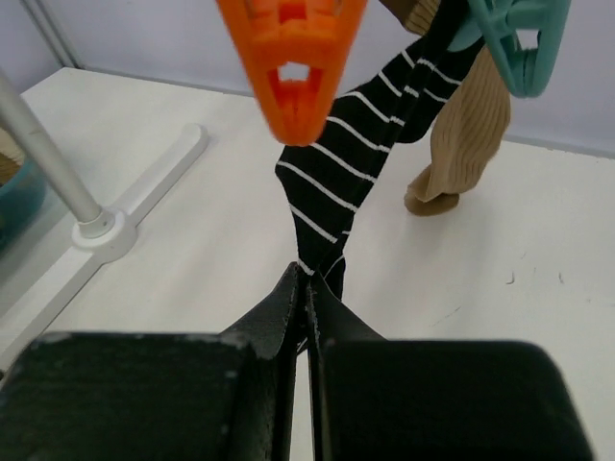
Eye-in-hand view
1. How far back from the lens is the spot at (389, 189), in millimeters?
414
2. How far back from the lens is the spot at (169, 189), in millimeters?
449
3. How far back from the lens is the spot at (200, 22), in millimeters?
544
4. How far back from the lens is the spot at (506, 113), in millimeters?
253
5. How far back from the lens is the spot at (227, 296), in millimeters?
347
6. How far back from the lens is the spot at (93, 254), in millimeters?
370
